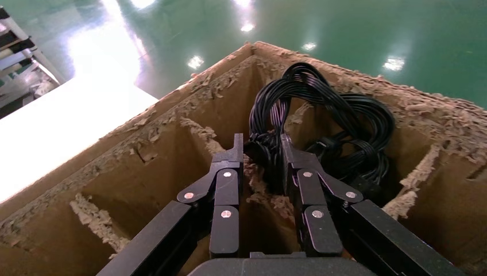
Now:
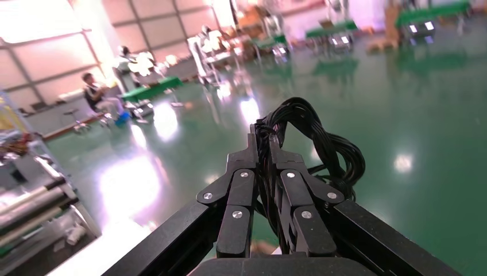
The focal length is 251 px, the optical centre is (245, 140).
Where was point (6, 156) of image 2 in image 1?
out of view
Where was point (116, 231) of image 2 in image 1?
[84, 76]
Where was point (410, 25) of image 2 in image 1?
out of view
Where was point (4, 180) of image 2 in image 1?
out of view
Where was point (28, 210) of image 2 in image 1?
out of view
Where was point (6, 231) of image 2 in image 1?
out of view
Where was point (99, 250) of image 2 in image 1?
[65, 94]
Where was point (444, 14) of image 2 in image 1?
out of view
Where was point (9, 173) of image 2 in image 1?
out of view
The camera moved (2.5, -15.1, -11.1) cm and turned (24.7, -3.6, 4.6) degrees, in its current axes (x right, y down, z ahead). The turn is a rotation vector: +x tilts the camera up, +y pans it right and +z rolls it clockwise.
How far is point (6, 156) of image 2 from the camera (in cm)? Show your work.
Same point in image 1: out of view, so can't triangulate
Depth ≈ 135.3 cm
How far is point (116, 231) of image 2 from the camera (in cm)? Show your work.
Same point in image 1: (84, 76)
Lens distortion: small
Corrected for the turn = (84, 76) rotated by (-24.7, 3.6, -4.6) degrees = (106, 198)
Parallax in y = 198 - 231 = -33 px
Pixels from centre = 198 - 140 = 58 px
Depth = (focal length × move down - pixels from centre × move ahead) / parallax = (251 × (-15.1) - 58 × (-11.1)) / (-33) = (-3790.1 - (-643.8)) / (-33) = -3146.3 / (-33) = 95.3 cm
